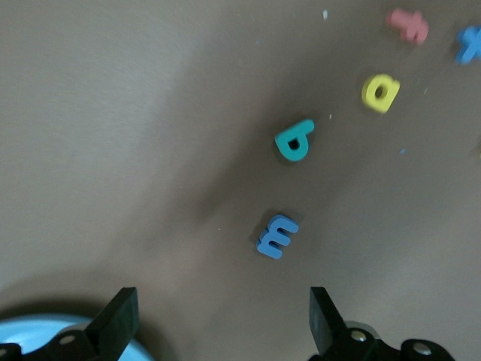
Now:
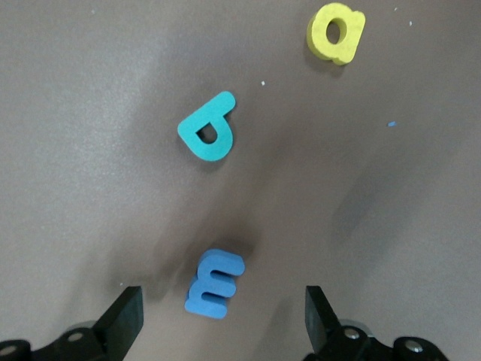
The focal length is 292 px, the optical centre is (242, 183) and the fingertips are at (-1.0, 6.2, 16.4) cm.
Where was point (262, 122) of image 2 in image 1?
[327, 141]
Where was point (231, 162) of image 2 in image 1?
[304, 163]
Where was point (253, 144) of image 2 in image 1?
[319, 154]
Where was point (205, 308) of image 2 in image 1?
[269, 251]
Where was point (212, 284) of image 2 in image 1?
[276, 236]
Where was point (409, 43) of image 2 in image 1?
[422, 104]
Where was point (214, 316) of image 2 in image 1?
[273, 256]
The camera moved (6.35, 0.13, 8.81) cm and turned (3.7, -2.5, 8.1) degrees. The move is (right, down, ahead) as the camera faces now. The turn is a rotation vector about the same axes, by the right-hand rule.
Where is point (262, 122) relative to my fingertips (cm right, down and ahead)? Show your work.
Match in image 1: (327, 141)
Lens distortion: small
Without the rotation = (327, 141) rotated by (-3.7, 2.5, -8.1) degrees = (335, 147)
Shift in x = 335 − 262 = 73 px
Pixels from centre = 335 − 242 = 93 px
Depth = (focal length × move right − pixels from centre × move ahead) ÷ shift = (292 × 6.35 − 93 × 8.81) ÷ 73 = (1854.2 − 819.33) ÷ 73 = 1034.87 ÷ 73 = 14.2 cm
Right of the camera = (x − centre x) × depth ÷ focal length = (262 − 242) × 14.2 ÷ 292 = 1.0 cm
Down from the camera = (y − centre y) × depth ÷ focal length = (122 − 183) × 14.2 ÷ 292 = -3.0 cm
From the fingertips = (right, down, depth) − fingertips = (1.0, -3.0, 14.2) − (-1.0, 6.2, 16.4) = (2.0, -9.2, -2.2) cm
Would closing now pinch that exact spot? no
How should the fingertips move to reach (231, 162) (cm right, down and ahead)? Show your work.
Match in image 1: (304, 163)
Lens distortion: small
Without the rotation = (304, 163) rotated by (-3.7, 2.5, -8.1) degrees = (315, 172)
Shift in x = 315 − 231 = 84 px
Pixels from centre = 315 − 242 = 73 px
Depth = (focal length × move right − pixels from centre × move ahead) ÷ shift = (292 × 6.35 − 73 × 8.81) ÷ 84 = (1854.2 − 643.13) ÷ 84 = 1211.07 ÷ 84 = 14.4 cm
Right of the camera = (x − centre x) × depth ÷ focal length = (231 − 242) × 14.4 ÷ 292 = -0.5 cm
Down from the camera = (y − centre y) × depth ÷ focal length = (162 − 183) × 14.4 ÷ 292 = -1.0 cm
From the fingertips = (right, down, depth) − fingertips = (-0.5, -1.0, 14.4) − (-1.0, 6.2, 16.4) = (0.5, -7.2, -2.0) cm
Would closing now pinch that exact spot? no
